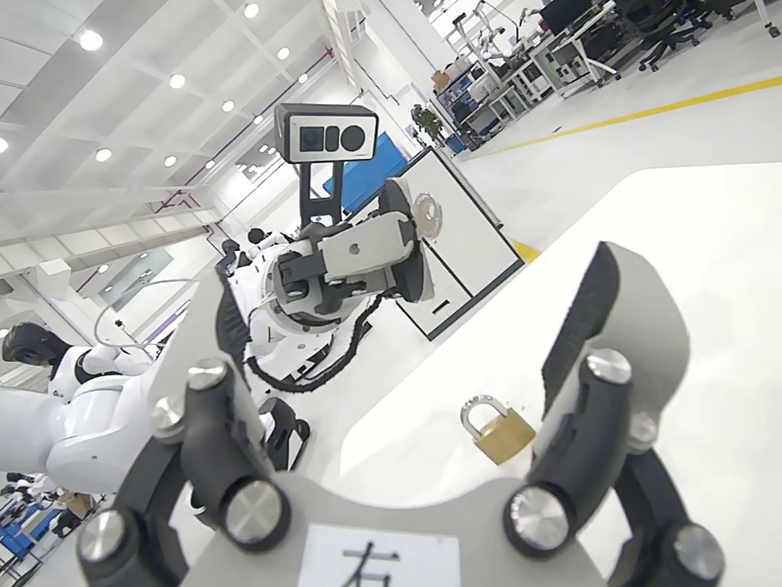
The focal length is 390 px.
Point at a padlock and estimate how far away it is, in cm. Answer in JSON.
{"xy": [496, 430], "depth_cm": 32.2}
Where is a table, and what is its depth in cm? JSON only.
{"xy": [748, 290], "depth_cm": 27.6}
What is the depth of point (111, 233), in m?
5.666
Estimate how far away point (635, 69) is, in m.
4.170
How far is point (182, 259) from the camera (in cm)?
614.7
